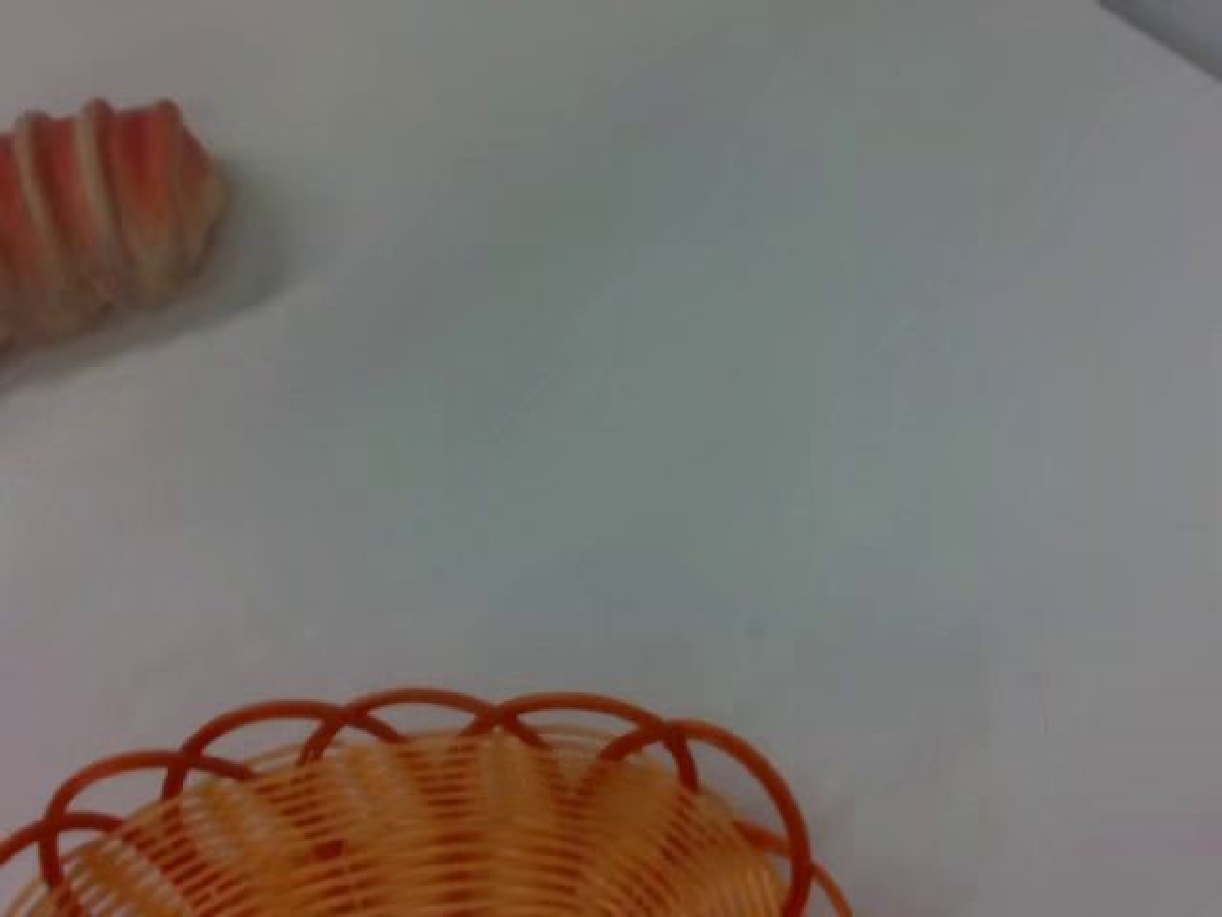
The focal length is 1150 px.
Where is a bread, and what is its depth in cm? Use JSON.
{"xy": [96, 190], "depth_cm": 31.1}
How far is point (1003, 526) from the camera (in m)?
0.291
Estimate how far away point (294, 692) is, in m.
0.282
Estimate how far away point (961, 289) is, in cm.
32.4
